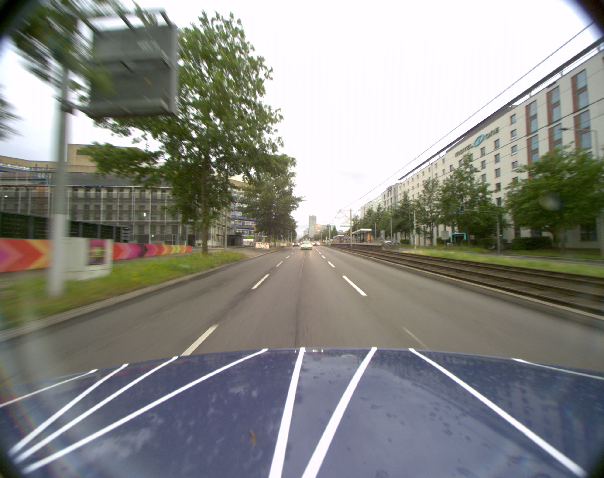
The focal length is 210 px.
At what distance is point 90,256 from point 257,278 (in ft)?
18.6

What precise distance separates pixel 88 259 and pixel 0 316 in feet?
11.1

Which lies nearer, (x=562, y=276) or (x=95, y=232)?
(x=562, y=276)

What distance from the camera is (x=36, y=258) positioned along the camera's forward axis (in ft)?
30.8

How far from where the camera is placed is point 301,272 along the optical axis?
11.1 metres

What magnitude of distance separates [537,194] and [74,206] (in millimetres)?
62751

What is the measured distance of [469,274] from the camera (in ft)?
30.9

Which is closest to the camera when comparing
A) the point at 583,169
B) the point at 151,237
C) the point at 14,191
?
the point at 583,169

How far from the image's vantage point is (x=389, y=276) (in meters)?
8.98

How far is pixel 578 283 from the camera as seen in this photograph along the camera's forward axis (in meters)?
8.04

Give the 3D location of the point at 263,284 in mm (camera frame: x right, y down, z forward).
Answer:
(-1534, 1663, 8293)

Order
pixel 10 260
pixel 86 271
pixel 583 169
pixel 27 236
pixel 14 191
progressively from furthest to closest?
pixel 14 191
pixel 583 169
pixel 27 236
pixel 10 260
pixel 86 271

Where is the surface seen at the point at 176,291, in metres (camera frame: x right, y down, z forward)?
(-4.37, 1.73, 7.34)

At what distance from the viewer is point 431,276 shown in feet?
30.6

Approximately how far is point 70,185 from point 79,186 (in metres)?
1.24

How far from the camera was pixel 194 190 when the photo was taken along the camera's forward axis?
1560 centimetres

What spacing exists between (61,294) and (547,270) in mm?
18735

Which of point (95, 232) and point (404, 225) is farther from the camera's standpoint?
point (404, 225)

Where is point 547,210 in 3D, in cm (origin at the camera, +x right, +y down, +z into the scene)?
(2345, -298, 2040)

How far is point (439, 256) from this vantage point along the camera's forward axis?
18.7m

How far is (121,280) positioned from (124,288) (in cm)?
125

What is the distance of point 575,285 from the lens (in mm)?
7218

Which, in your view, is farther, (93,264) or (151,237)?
(151,237)
